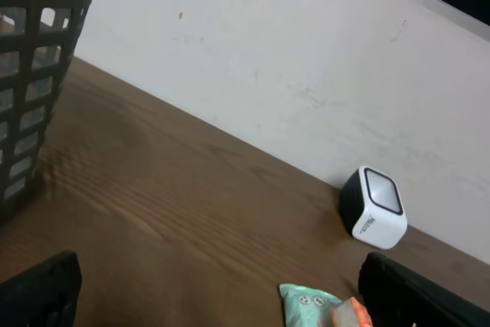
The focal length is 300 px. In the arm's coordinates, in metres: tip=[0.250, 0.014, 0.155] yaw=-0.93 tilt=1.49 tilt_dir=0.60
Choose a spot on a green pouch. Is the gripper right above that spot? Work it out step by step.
Green pouch: pixel (309, 302)
Spot straight below the gripper: below the image
Offset right in the image: about 0.166 m
Offset up in the image: about 0.116 m
Image right, in the arm's axes = (cos(yaw), sin(yaw)) = (cos(-0.93), sin(-0.93)) = (0.598, -0.802)
Image up, in the arm's axes = (-sin(yaw), cos(yaw)) = (0.802, 0.598)
Move = offset right * image right + offset up * image up = 0.166 * (0.598, -0.802) + 0.116 * (0.802, 0.598) = (0.192, -0.064) m
Target = tip + move = (0.250, 0.014) + (0.192, -0.064) = (0.442, -0.050) m
Length of the move = sqrt(0.192^2 + (-0.064)^2) = 0.202 m
Lined up (within 0.02 m)? 0.202 >= 0.02, so no
